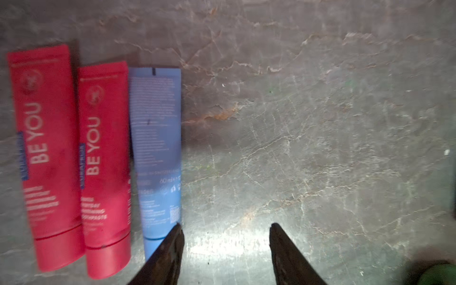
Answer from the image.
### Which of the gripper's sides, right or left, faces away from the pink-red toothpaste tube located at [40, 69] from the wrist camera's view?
right

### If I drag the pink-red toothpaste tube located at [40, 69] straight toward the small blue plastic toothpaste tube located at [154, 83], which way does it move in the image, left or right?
right

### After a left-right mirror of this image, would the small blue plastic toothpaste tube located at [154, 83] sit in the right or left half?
right

